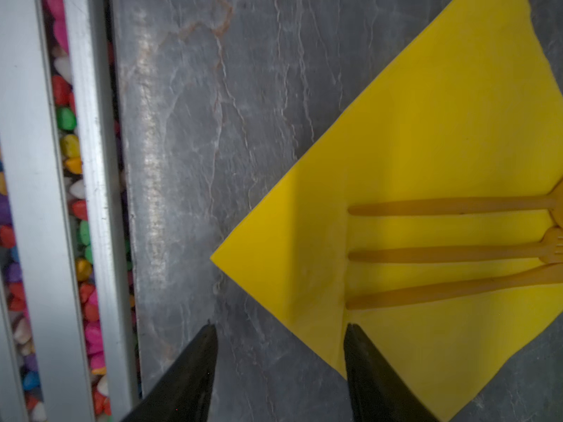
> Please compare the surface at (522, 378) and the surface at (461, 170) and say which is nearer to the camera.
The surface at (461, 170)
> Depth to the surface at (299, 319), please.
Roughly 0.134 m
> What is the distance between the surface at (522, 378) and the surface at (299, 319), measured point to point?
Roughly 0.186 m
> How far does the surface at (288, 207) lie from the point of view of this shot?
Roughly 0.120 m
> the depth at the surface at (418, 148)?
Roughly 0.126 m
